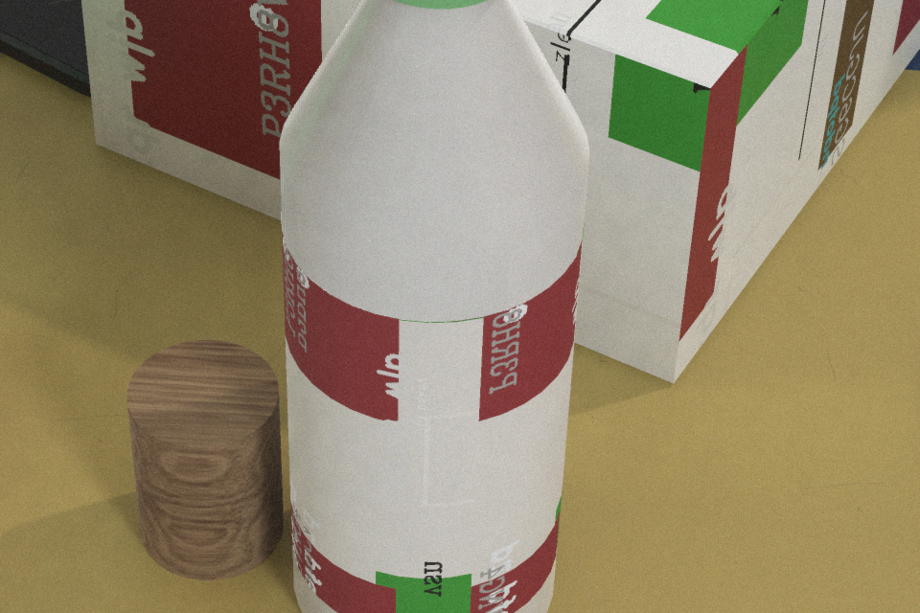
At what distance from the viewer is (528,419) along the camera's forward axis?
0.507 m

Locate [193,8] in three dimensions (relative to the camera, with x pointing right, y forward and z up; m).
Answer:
(-0.071, 0.636, 0.080)

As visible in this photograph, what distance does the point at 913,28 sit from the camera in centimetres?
71.9

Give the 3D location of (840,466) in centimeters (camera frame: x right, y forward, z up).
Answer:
(9.7, 60.8, -4.1)

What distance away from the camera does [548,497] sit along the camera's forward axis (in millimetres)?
536

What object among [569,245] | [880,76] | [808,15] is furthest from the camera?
[880,76]

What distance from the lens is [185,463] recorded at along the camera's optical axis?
1.795 feet

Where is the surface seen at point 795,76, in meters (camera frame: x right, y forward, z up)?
(0.088, 0.622, 0.060)

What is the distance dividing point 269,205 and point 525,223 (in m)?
0.212

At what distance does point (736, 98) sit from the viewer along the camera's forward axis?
0.581m

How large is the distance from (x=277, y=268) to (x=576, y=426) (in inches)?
3.91

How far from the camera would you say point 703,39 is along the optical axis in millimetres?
572

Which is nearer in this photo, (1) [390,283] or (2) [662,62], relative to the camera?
(1) [390,283]

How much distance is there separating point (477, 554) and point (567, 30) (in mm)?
131

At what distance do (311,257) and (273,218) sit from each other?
0.194 meters

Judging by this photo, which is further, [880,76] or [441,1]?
[880,76]

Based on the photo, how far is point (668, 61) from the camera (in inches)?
22.26

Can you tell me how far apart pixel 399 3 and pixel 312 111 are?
0.035 m

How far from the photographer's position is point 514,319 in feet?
1.583

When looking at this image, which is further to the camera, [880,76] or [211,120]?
[880,76]

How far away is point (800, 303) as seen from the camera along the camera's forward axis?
0.652 m

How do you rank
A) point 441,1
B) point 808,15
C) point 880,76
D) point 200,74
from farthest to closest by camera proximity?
point 880,76, point 200,74, point 808,15, point 441,1

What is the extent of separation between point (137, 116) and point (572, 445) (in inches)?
6.42
